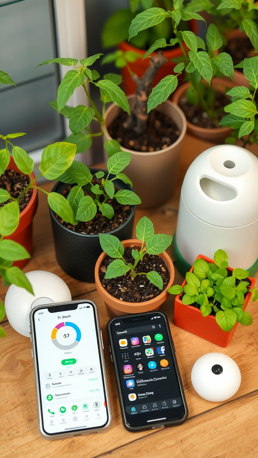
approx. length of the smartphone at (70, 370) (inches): 5
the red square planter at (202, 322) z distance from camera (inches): 30
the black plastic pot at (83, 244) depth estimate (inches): 30
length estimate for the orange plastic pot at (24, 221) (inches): 5
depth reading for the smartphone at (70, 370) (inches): 29
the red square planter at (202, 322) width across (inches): 3
